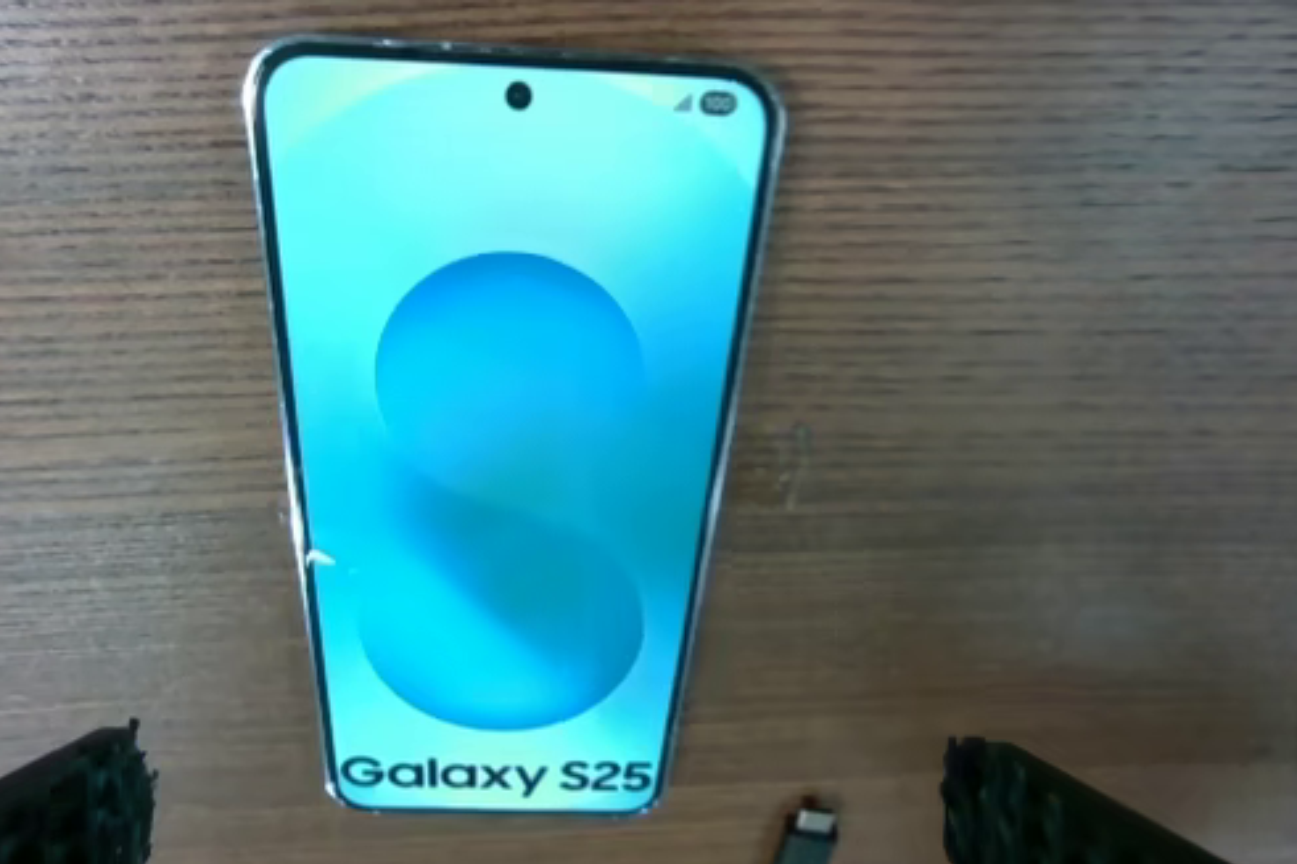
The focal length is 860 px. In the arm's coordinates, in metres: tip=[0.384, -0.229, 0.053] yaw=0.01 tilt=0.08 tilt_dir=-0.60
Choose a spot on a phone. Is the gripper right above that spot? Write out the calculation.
Phone: at (513, 194)
Where the gripper would land: (538, 517)
Offset right in the picture: about -0.003 m
Offset up in the picture: about 0.053 m
Picture right, in the arm's axes = (cos(yaw), sin(yaw)) = (cos(0.01), sin(0.01)) = (1.000, 0.010)
Picture up, in the arm's axes = (-sin(yaw), cos(yaw)) = (-0.010, 1.000)
Move = offset right * picture right + offset up * picture up = -0.003 * (1.000, 0.010) + 0.053 * (-0.010, 1.000) = (-0.004, 0.053) m
Goal = tip + move = (0.384, -0.229) + (-0.004, 0.053) = (0.380, -0.176) m
Distance to move = sqrt((-0.004)^2 + 0.053^2) = 0.053 m
Lined up (within 0.02 m)? 0.053 >= 0.02, so no
